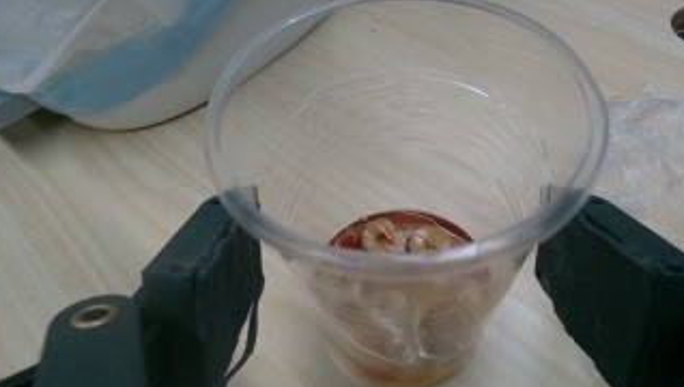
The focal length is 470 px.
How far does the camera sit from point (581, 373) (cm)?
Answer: Somewhere near 13.6 cm.
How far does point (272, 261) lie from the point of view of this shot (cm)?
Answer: Point (272, 261) sits about 17.4 cm away.
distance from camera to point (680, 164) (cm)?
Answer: 11.1 cm from the camera.
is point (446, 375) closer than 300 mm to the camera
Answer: Yes.
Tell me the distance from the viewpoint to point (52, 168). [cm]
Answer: Looks like 22.0 cm.
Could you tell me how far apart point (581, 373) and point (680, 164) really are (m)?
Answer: ~0.066 m
